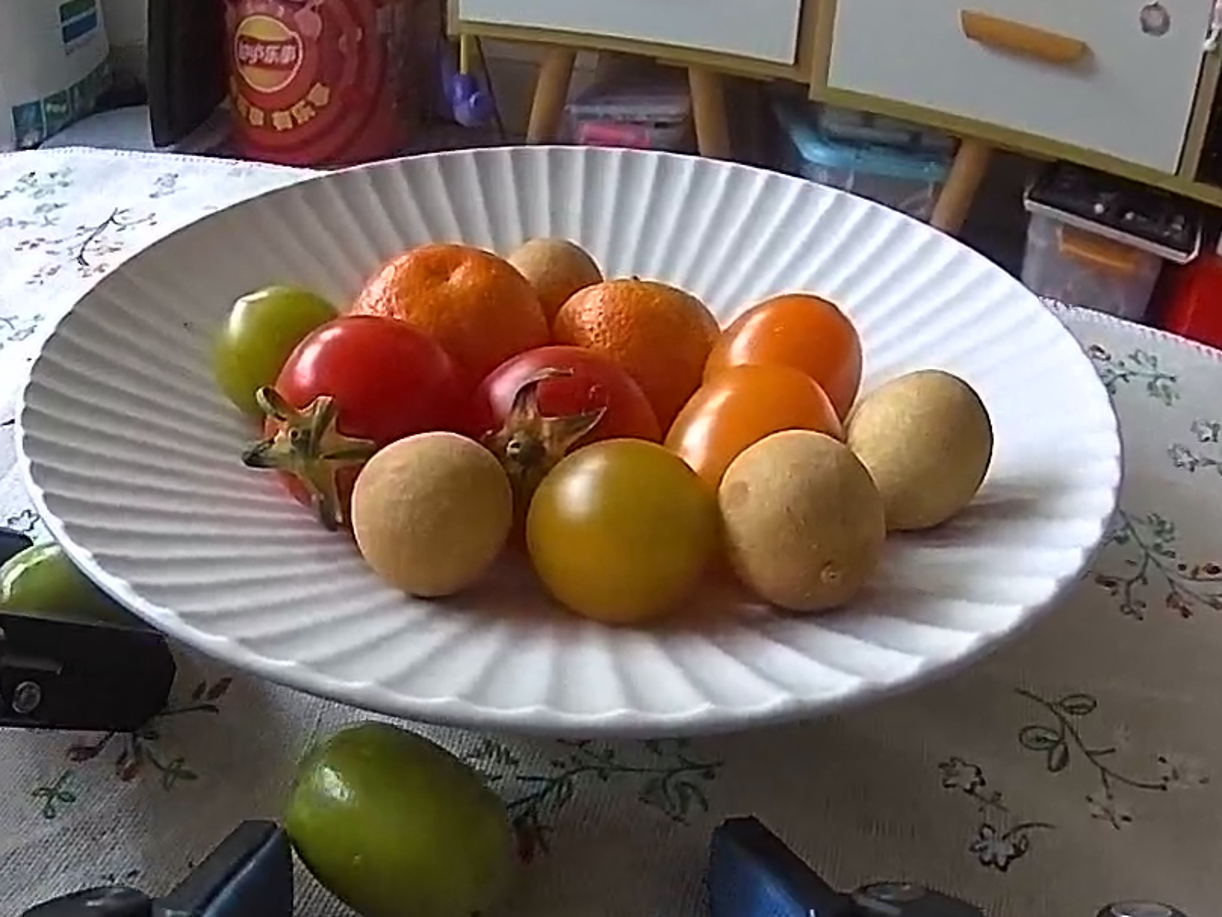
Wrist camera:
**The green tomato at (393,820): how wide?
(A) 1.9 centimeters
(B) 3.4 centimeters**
B

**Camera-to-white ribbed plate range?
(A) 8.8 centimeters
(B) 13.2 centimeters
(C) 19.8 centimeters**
C

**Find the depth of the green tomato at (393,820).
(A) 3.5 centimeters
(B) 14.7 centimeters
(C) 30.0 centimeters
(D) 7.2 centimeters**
B

